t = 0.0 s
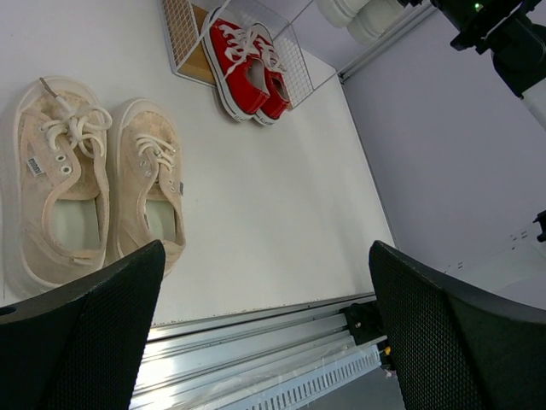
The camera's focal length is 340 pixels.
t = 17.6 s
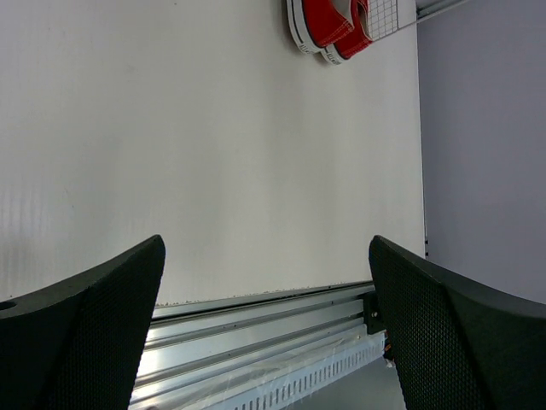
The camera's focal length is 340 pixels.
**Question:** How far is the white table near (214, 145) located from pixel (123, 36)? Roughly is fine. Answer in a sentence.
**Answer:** The straight-line distance between the white table near (214, 145) and pixel (123, 36) is 13 cm.

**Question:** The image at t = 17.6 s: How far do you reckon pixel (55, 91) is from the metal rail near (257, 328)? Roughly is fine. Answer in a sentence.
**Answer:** A string stretched from pixel (55, 91) to the metal rail near (257, 328) would measure 31 cm.

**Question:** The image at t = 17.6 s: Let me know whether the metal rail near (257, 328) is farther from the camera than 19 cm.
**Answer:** yes

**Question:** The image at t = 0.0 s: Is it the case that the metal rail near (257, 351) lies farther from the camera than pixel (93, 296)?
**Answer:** yes

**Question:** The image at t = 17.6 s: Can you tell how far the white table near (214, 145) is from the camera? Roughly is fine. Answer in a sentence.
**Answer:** The image puts the white table near (214, 145) at a depth of 37 cm.

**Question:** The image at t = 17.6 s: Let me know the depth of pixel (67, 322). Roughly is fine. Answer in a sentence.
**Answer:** Relative to the camera, pixel (67, 322) sits at a depth of 8 cm.

